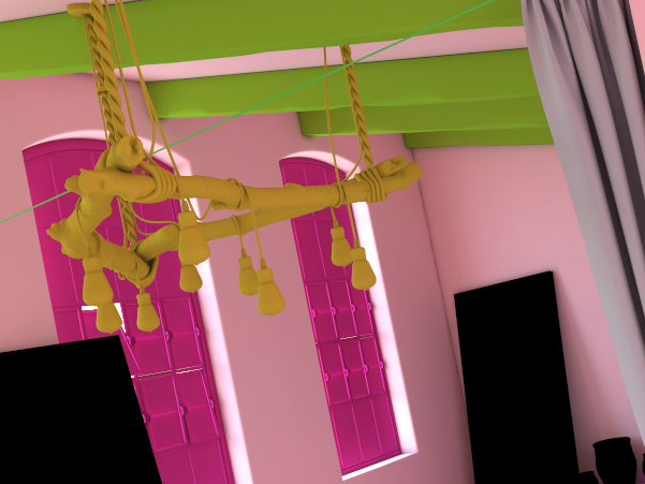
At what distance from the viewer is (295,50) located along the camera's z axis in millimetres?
5891

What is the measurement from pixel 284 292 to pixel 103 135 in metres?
2.01

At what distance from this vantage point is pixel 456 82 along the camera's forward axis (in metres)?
5.83

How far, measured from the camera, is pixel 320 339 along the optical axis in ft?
28.8

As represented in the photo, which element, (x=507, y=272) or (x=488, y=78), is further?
(x=507, y=272)

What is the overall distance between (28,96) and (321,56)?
81.8 inches

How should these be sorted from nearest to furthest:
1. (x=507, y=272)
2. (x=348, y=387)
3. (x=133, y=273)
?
(x=133, y=273) < (x=348, y=387) < (x=507, y=272)

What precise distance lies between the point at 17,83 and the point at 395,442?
4877mm

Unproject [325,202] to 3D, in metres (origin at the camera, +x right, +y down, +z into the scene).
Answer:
(0.02, -0.16, 3.87)

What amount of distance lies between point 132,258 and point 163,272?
3.20 metres

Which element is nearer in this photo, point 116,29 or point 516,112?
point 116,29

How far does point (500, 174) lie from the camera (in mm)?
9750

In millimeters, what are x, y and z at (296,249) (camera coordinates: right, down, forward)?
(-233, 73, 8849)

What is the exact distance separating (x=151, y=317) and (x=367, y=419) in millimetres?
5021

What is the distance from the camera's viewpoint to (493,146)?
9.80 meters

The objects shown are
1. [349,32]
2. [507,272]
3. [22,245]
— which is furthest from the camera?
[507,272]

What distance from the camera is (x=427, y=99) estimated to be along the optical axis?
235 inches

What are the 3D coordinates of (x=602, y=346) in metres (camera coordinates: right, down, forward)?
(2.73, 1.01, 9.07)

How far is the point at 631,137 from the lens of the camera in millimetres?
2858

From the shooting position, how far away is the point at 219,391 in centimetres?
760

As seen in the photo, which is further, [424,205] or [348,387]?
[424,205]

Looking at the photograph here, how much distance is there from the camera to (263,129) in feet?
28.0

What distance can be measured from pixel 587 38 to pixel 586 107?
0.25m
